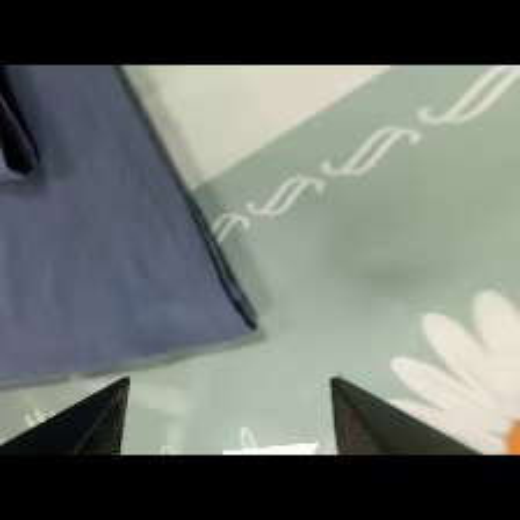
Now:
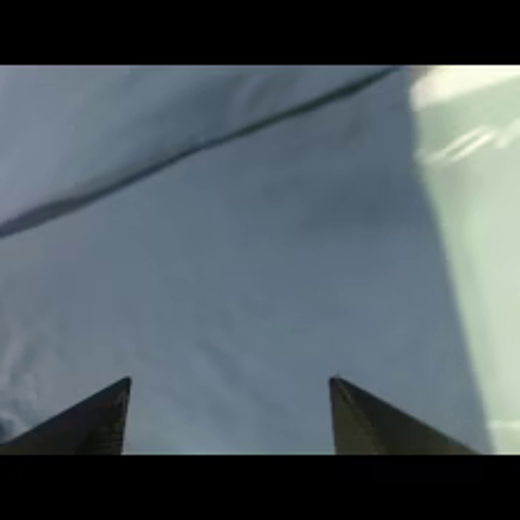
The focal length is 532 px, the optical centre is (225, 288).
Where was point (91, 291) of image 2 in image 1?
[21, 380]
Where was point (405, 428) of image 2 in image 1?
on the gripper
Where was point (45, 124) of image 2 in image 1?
out of view
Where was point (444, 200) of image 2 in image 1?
[244, 274]
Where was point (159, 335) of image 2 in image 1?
hidden
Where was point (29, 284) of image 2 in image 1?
out of view
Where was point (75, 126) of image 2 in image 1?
out of view
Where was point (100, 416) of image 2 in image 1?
on the gripper
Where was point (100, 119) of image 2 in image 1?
out of view
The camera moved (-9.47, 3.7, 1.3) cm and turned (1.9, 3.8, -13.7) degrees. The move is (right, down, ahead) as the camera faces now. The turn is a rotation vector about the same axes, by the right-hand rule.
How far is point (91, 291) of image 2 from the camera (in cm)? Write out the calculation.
Same point in image 1: (21, 380)
Lens distortion: small
Corrected for the turn = (21, 380) rotated by (-1.9, -3.8, 13.7) degrees = (-40, 344)
Shift in x = -40 - 91 = -131 px
Pixels from centre = -40 - 225 = -265 px
Depth = (focal length * move right - pixels from centre * move ahead) / shift = (532 * (-9.47) - (-265) * 1.3) / (-131) = (-5038.04 - (-344.5)) / (-131) = -4693.54 / (-131) = 35.8 cm
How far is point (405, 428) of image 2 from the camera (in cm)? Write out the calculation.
Same point in image 1: it moves with the camera, so can't triangulate
Depth: about 14.8 cm
